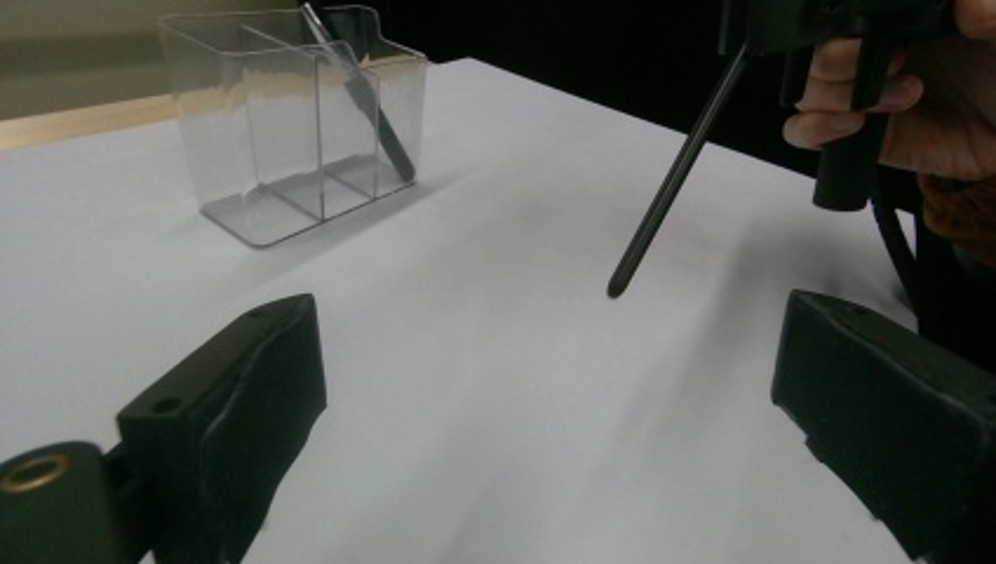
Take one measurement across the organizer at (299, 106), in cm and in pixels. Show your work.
True size: about 13.2 cm
Edge pixels: (182, 132), (422, 119)
Apparent size = sqrt((422 - 182)^2 + (132 - 119)^2) = 240 px
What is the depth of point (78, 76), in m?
1.20
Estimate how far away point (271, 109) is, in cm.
23.5
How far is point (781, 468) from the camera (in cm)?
21.2
